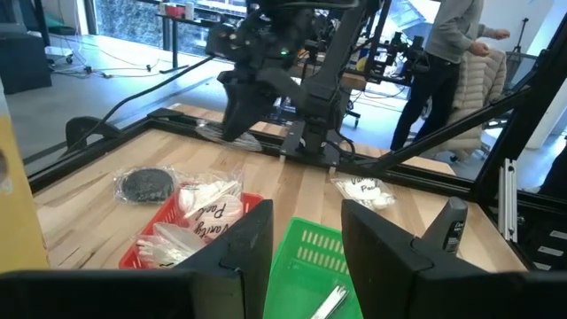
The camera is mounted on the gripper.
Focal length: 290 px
Would turning the camera to the left make the black round disc near 148,185 drift toward the edge of the frame? -> no
Suppose the planner mirrors the frame horizontally. Which side, right or left, holds the black round disc near 148,185? -> right
